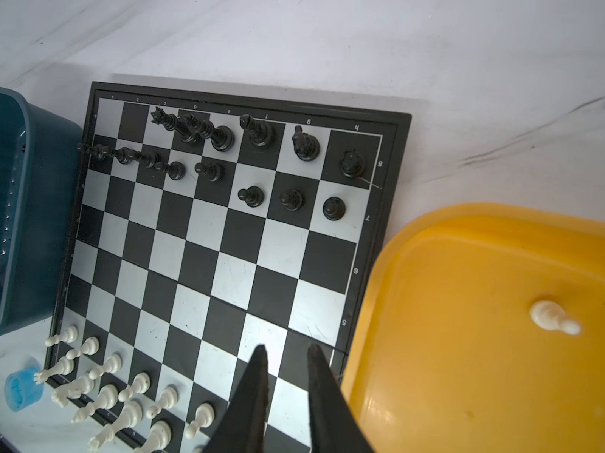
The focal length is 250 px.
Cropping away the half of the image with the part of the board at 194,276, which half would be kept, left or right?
right
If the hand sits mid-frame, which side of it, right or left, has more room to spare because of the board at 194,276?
right
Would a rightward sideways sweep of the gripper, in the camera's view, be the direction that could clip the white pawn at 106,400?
no
